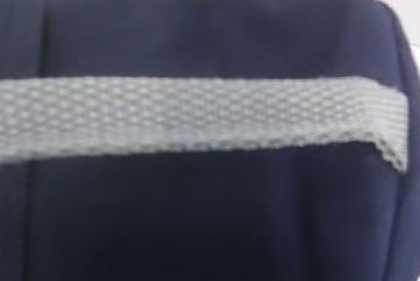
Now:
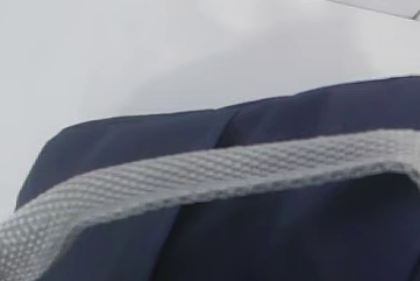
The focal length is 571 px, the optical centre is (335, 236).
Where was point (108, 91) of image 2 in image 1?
out of view
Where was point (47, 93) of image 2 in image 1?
out of view
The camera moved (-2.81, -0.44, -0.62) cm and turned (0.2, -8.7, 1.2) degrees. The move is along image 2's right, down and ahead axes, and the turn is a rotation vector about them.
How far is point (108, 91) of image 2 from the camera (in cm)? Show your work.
Same point in image 1: out of view, so can't triangulate
Estimated depth ≈ 36.6 cm
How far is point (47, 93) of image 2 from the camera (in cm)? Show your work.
Same point in image 1: out of view, so can't triangulate
Estimated depth ≈ 34.8 cm
